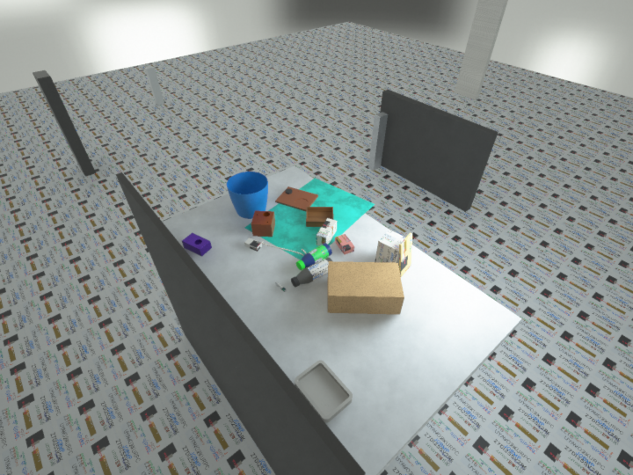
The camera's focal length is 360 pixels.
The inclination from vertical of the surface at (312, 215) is 89°.
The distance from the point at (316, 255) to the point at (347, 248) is 11 centimeters.
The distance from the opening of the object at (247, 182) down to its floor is 12 centimeters.
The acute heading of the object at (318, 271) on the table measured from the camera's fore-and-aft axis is 55°.
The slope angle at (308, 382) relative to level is 1°.
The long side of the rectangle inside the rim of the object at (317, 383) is 11 centimeters.
